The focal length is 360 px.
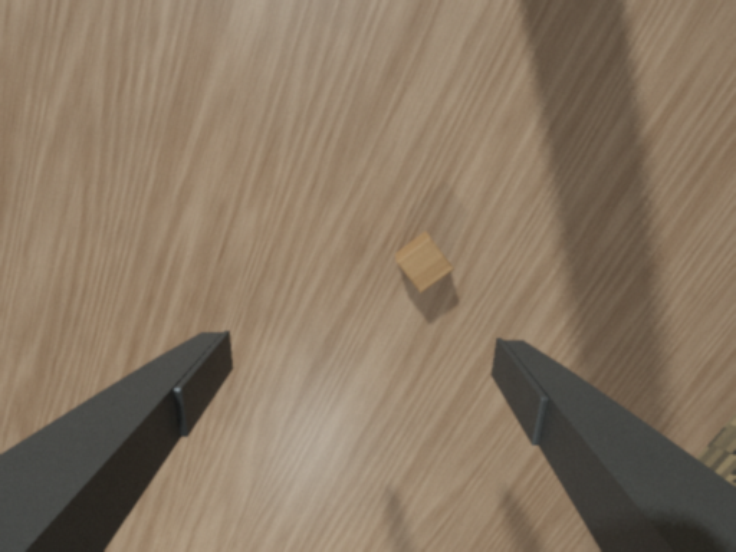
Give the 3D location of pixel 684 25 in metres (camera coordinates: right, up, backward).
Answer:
(0.192, 0.152, -0.217)

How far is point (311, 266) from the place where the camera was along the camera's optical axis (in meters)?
0.267

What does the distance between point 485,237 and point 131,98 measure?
259 mm

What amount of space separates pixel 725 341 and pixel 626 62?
0.218m

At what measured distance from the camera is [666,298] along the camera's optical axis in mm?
264

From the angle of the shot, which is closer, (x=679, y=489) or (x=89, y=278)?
(x=679, y=489)

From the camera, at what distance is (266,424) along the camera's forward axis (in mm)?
307

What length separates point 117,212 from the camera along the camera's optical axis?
261 millimetres

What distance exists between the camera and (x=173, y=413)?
0.084 meters

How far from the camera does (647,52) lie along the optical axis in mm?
222

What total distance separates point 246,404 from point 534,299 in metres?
0.246

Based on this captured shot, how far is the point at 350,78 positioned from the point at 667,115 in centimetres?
20.6

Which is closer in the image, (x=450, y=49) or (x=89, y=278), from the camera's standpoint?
(x=450, y=49)

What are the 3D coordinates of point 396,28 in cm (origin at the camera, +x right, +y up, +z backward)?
(1.7, 15.4, -22.3)

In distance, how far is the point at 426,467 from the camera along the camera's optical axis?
0.313 metres

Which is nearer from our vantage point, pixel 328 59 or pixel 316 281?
pixel 328 59

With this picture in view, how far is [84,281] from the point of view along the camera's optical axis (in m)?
0.276
